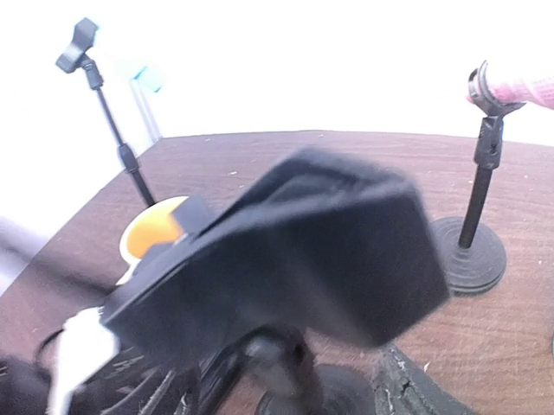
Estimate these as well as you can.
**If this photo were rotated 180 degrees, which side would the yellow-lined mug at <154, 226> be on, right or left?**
right

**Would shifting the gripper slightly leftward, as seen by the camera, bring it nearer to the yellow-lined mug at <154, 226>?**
yes

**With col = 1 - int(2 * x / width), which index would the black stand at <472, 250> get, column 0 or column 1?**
column 0

